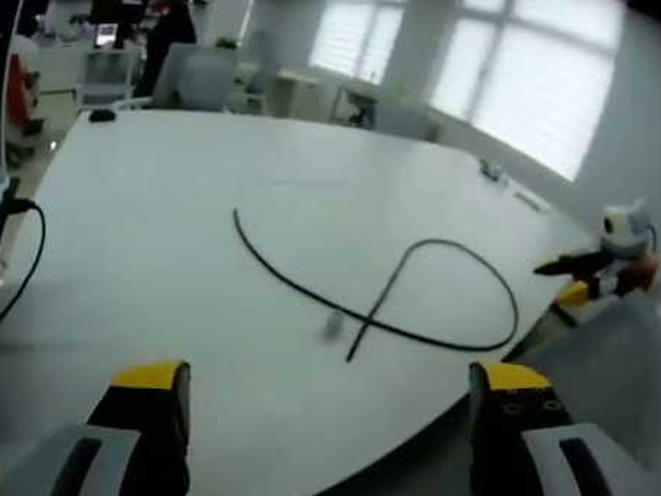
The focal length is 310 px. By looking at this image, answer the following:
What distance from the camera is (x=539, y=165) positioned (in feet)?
6.489

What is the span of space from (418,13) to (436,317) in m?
3.294

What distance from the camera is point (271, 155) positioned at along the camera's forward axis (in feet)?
2.684

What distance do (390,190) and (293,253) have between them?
462 mm

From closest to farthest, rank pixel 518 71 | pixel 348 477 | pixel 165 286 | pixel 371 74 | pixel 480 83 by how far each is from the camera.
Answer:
1. pixel 348 477
2. pixel 165 286
3. pixel 518 71
4. pixel 480 83
5. pixel 371 74

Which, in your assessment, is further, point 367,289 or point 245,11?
point 245,11

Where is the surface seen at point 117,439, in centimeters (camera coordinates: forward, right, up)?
(5.4, -5.4, -5.1)

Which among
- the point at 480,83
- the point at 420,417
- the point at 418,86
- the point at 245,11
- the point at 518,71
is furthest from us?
the point at 245,11

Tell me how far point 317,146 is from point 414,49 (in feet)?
8.234

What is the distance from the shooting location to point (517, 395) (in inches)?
3.17

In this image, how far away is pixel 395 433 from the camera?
27.5 cm

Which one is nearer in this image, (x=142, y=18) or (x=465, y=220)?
(x=465, y=220)

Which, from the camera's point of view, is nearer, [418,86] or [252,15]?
[418,86]

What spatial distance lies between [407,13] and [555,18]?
1633mm

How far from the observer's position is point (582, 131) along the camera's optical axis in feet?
5.329

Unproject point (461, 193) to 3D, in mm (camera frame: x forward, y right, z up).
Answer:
(1057, 481, 194)

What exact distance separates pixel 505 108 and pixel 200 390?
2731 mm

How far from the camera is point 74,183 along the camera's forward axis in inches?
17.12

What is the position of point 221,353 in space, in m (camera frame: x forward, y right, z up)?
(0.300, -0.113, -0.113)

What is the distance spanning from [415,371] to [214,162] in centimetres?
61.0

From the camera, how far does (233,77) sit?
1.334 metres

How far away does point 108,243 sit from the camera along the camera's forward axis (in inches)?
14.20

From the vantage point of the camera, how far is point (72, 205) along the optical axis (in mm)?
389
